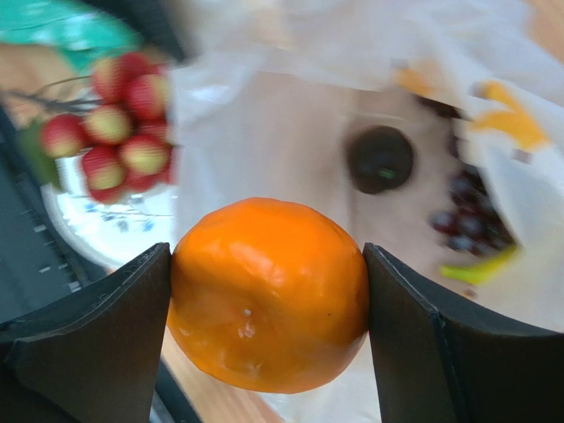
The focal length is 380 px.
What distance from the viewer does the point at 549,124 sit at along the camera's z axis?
226 mm

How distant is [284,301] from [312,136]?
11.25 inches

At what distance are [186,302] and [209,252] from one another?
2.1 centimetres

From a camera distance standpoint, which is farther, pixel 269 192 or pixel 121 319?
pixel 269 192

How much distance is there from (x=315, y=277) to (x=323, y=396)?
311 mm

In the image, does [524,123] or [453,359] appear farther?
[524,123]

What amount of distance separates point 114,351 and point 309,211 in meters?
0.08

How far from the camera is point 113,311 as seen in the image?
0.294ft

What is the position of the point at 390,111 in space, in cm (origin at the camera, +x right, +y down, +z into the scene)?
(10.9, -10.0, 38.3)

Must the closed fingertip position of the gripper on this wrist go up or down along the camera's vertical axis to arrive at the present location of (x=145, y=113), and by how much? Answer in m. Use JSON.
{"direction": "up", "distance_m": 0.104}

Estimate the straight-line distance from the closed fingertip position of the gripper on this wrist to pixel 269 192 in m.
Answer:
0.24

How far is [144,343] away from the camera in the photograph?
0.11m

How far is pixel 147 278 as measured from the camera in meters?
0.12

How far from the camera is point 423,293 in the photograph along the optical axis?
0.10 meters

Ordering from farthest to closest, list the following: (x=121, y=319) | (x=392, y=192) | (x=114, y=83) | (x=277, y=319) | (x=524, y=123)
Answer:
1. (x=392, y=192)
2. (x=114, y=83)
3. (x=524, y=123)
4. (x=277, y=319)
5. (x=121, y=319)

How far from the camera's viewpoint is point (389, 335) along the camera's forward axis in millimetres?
110

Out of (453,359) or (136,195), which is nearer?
(453,359)

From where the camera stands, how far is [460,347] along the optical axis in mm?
70

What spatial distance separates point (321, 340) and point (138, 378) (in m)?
0.06

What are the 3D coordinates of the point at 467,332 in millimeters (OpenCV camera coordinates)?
(32, 21, 67)

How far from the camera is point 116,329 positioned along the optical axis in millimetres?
91

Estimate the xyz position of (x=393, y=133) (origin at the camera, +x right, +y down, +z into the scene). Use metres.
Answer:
(0.100, -0.071, 0.346)

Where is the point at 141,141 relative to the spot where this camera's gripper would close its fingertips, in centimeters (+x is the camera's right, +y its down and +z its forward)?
(-11.5, -7.8, 17.4)

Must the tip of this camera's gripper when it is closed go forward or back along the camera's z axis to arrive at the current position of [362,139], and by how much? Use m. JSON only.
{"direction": "forward", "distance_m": 0.196}

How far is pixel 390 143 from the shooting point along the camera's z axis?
0.34m

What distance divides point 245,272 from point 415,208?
29.6cm

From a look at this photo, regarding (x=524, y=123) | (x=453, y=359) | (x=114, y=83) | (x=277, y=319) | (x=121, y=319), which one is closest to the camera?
(x=453, y=359)
